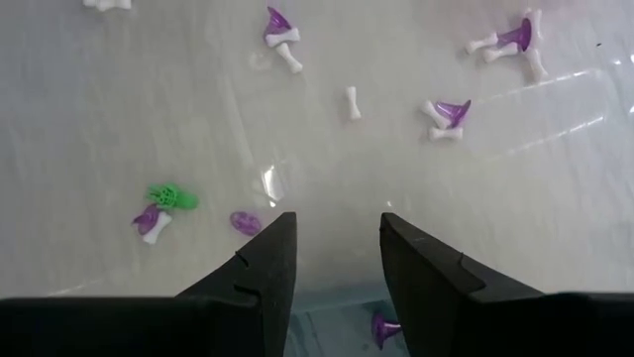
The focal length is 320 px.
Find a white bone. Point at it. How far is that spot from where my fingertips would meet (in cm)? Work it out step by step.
Where the fingertips would meet: pixel (347, 231), depth ≈ 10.9 cm
White bone: pixel (282, 49), depth ≈ 24.2 cm
Forward = object depth − fingertip depth = 24.2 − 10.9 = 13.3 cm
Right of the fingertips ≈ -3.5 cm
Down from the fingertips ≈ -11.4 cm
Straight-line distance = √(forward² + right² + down²) = √(13.3² + (-3.5)² + (-11.4)²) = 17.9 cm
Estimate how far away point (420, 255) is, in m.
0.076
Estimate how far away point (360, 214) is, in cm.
23.7
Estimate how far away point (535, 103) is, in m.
0.240
